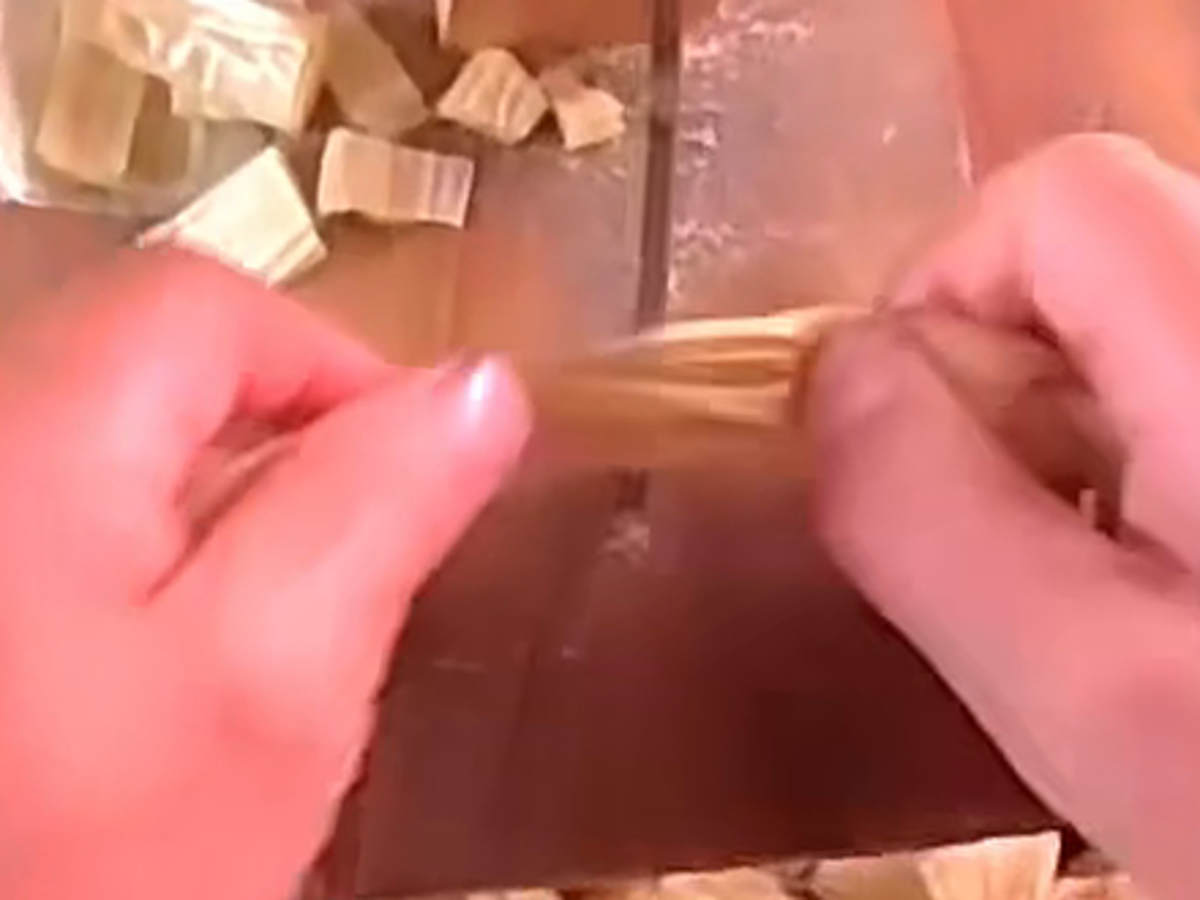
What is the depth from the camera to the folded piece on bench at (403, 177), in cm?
28.6
